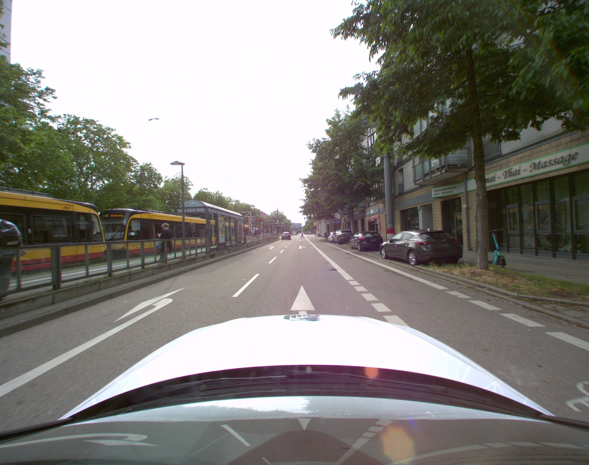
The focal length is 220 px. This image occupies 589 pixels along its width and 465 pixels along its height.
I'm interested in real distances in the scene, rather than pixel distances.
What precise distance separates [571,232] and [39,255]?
20550 millimetres

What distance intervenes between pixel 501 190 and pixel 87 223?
21.2 m

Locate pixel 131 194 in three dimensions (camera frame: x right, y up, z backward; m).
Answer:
(-33.35, 7.24, -43.99)

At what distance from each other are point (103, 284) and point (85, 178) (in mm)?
45850

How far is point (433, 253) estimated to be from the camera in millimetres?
8156

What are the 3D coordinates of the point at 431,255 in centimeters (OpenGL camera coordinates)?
(494, -88, -820)

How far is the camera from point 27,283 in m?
4.26

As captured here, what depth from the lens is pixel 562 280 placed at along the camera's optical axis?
5.16 metres

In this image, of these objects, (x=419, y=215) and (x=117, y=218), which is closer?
(x=117, y=218)

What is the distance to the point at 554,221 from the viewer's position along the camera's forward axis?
8.52 meters

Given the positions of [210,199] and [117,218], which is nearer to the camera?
[117,218]

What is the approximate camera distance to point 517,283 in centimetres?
518

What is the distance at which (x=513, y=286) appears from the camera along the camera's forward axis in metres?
5.07

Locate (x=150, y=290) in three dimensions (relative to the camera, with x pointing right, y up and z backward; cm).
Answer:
(-390, -156, -582)

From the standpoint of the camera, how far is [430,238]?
827 centimetres

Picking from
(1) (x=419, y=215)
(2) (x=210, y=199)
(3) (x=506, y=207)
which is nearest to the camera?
(3) (x=506, y=207)

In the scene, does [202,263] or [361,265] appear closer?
[361,265]

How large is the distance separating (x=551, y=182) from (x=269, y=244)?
24917 millimetres

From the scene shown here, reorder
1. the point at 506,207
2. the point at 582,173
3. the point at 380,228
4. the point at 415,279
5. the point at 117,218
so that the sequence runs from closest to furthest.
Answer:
the point at 415,279, the point at 582,173, the point at 506,207, the point at 117,218, the point at 380,228

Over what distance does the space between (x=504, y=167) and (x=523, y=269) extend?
5396mm

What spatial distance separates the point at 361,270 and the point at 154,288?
21.8 ft

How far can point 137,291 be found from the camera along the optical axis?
5.80 meters

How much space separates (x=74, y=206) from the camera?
1084 cm
